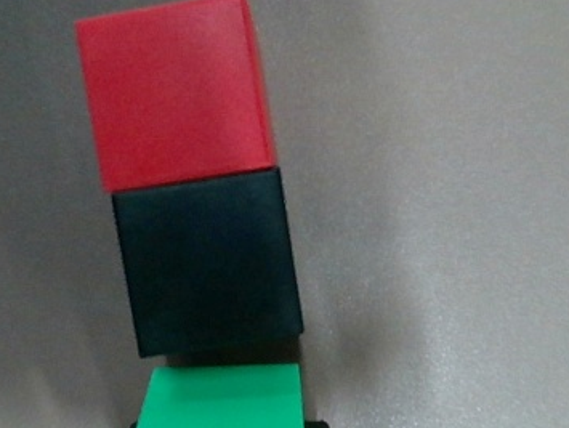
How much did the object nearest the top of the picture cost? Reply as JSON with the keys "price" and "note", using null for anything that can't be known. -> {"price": null, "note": "The price can't be told from the photo."}
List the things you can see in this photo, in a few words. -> red cube, black cube, green block-like object, grey surface
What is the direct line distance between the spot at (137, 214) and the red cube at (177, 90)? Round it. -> Approx. 1 in
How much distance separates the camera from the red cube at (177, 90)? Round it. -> Approx. 5 in
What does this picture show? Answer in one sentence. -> A red cube and a black cube sit end to end on a plain grey surface, with a green block-like object at the bottom edge of the picture.
